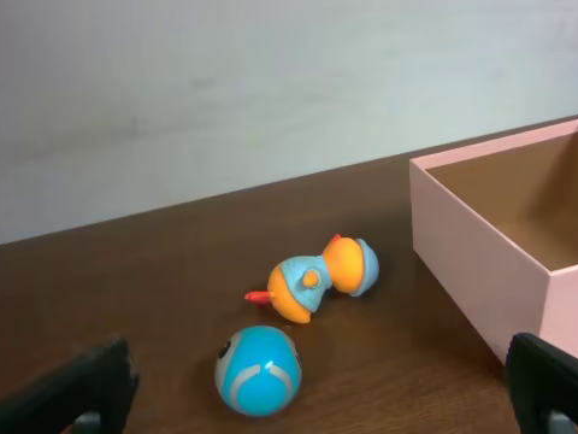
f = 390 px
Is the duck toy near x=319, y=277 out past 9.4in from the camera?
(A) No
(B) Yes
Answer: (B) Yes
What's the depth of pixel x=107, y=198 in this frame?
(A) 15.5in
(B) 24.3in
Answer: (B) 24.3in
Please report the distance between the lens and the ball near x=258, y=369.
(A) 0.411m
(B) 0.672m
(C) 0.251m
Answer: (C) 0.251m
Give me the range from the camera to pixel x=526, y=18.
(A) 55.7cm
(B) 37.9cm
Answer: (A) 55.7cm
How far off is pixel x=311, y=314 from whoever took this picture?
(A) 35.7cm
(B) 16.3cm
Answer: (A) 35.7cm
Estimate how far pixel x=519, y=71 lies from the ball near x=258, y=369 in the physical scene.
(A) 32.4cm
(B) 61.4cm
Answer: (B) 61.4cm
